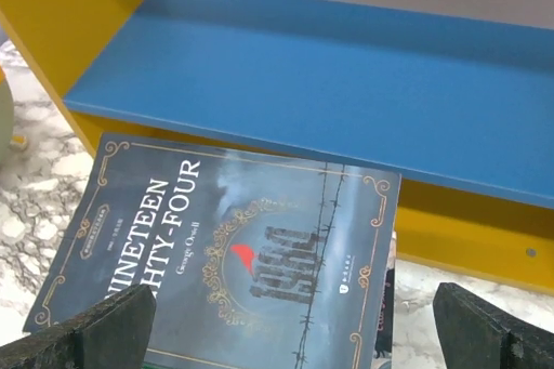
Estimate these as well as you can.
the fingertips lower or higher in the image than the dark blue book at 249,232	lower
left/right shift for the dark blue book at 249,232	left by 0.031m
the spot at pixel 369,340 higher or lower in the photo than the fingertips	lower
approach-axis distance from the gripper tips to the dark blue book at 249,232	0.109m
